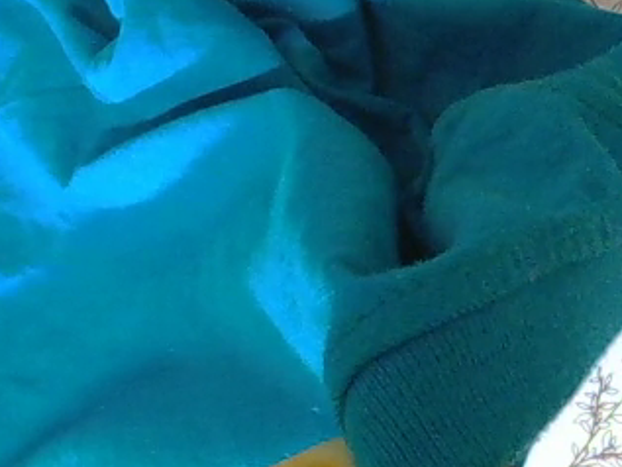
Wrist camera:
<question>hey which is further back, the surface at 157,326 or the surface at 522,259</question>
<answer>The surface at 157,326 lies farther out.</answer>
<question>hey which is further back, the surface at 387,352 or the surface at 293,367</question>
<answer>The surface at 293,367 lies farther out.</answer>
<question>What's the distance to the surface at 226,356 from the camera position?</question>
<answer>The surface at 226,356 sits about 271 millimeters away.</answer>
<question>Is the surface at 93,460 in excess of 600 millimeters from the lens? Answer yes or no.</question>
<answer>No.</answer>
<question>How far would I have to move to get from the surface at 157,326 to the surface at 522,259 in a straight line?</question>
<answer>Best guess: 212 millimeters.</answer>
